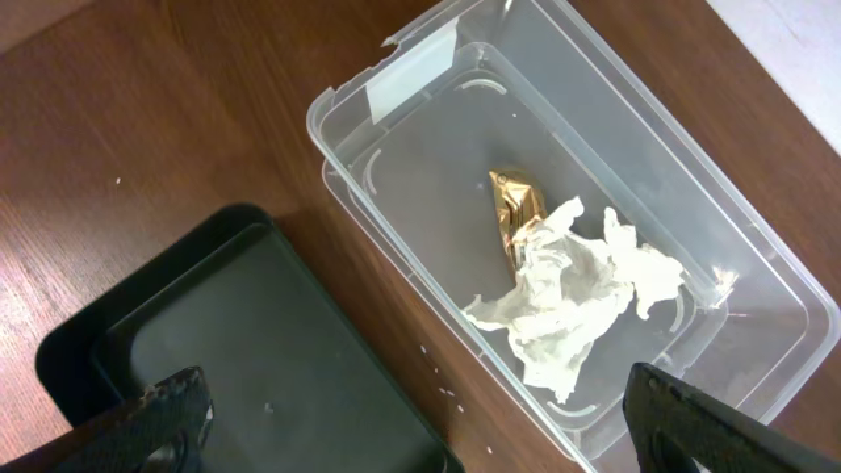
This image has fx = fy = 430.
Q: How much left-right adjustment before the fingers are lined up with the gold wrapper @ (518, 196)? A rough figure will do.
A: Close to 8cm right.
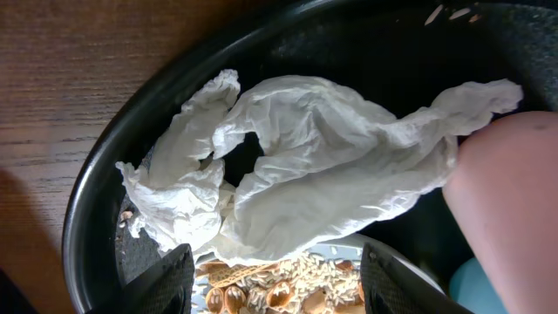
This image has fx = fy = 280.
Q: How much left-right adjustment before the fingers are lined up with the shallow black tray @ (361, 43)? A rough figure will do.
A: Close to 3cm right.
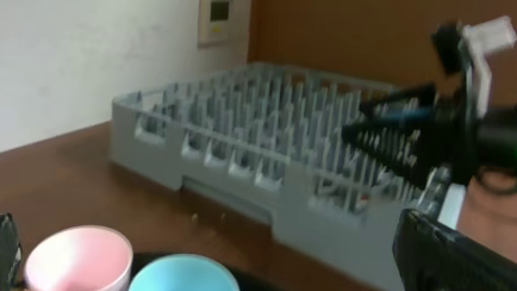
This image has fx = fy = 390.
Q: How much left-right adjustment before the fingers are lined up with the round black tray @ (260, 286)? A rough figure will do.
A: Close to 5cm right.
